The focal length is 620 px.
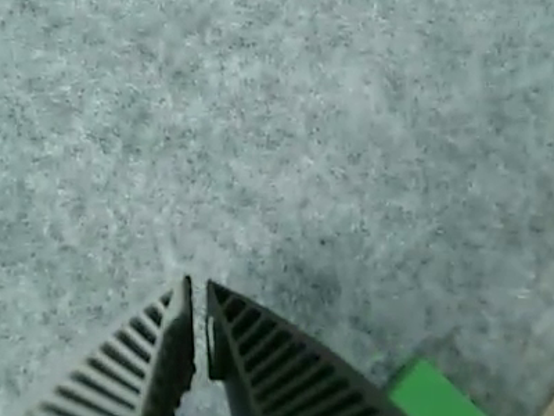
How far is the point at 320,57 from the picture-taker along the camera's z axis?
19.3cm

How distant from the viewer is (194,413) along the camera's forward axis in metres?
0.168

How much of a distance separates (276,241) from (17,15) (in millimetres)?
103

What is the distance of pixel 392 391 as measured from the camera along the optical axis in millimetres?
166

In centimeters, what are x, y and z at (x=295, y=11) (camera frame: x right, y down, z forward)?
(0.6, -6.1, 19.6)

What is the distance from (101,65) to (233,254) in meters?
0.069

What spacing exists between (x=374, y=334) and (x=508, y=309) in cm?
4.0

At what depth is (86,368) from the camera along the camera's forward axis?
0.097 meters

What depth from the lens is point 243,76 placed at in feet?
0.622

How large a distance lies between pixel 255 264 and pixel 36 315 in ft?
0.199

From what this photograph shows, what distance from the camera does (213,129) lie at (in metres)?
0.185

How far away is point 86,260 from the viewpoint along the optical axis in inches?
6.79

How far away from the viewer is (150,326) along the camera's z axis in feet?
0.357

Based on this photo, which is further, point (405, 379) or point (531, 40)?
point (531, 40)

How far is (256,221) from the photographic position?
17.9cm

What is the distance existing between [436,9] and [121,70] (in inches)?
3.98

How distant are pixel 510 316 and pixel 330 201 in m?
0.061

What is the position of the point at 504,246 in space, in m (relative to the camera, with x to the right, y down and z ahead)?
(0.067, 0.011, 0.185)

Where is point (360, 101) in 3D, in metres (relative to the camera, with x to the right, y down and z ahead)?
(0.026, -0.032, 0.191)
